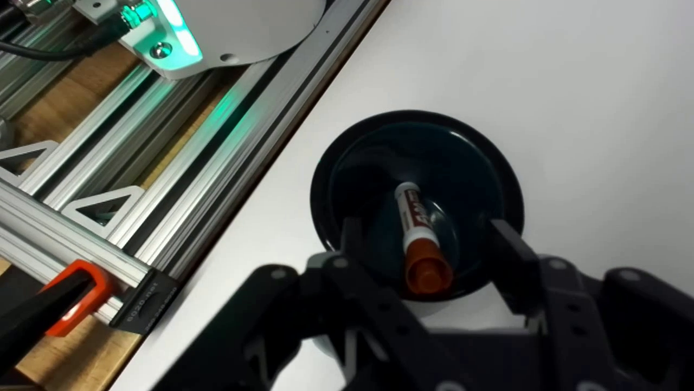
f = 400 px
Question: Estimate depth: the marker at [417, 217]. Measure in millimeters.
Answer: about 204 mm

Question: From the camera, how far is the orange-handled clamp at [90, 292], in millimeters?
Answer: about 220 mm

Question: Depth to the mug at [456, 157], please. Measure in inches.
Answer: about 8.7 in

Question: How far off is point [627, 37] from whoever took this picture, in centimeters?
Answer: about 35.5 cm

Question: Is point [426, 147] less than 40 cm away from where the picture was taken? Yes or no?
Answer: yes

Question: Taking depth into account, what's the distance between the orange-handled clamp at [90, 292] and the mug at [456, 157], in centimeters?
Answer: about 21.6 cm

